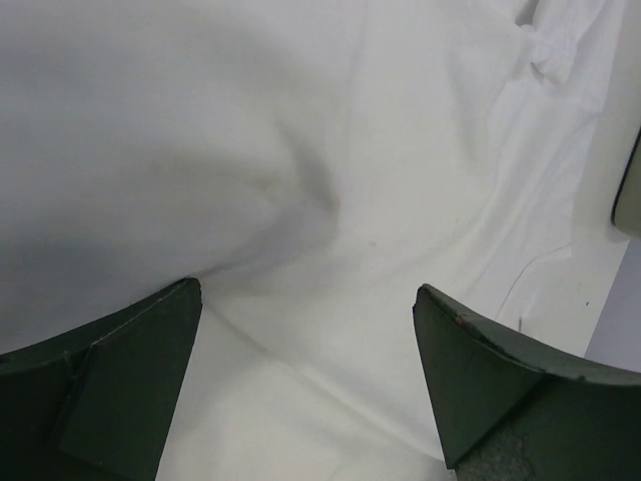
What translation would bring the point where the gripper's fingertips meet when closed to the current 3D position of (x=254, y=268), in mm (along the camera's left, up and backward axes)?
(23, 7, -22)

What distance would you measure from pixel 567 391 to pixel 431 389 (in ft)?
0.241

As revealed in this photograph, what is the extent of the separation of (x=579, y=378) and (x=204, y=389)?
0.153m

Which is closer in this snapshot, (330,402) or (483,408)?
(483,408)

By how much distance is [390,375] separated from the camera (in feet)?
0.896

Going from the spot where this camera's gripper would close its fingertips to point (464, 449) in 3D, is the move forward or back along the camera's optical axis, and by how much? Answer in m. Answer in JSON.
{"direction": "back", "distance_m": 0.053}

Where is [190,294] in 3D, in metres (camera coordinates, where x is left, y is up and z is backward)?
(0.045, -0.017, -0.140)

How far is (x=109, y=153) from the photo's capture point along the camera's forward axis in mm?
122

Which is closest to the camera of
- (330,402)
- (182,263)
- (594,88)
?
(182,263)

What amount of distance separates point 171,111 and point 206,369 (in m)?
0.107

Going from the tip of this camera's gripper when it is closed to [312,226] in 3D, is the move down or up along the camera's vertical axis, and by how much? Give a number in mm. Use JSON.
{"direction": "up", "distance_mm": 26}

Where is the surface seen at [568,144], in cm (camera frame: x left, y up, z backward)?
(-21.9, 8.8, -34.1)

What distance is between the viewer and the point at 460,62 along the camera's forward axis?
214 mm

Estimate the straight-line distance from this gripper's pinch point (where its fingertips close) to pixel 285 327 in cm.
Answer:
5.2

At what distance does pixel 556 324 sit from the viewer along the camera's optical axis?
0.490 m

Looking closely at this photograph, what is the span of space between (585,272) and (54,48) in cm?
57.7

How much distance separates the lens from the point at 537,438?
0.064m

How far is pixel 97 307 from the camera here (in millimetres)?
135

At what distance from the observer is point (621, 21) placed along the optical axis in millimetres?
331

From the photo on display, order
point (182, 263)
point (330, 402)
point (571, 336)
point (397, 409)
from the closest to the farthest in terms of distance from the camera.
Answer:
point (182, 263)
point (330, 402)
point (397, 409)
point (571, 336)

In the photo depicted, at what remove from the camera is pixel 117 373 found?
0.297ft

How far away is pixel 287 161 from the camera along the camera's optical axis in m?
0.164

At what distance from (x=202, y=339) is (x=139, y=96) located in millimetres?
97

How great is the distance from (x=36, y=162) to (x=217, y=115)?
5.8 centimetres

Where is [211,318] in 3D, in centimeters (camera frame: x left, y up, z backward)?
(4.5, -3.1, -16.6)

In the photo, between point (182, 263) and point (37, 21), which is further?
point (182, 263)
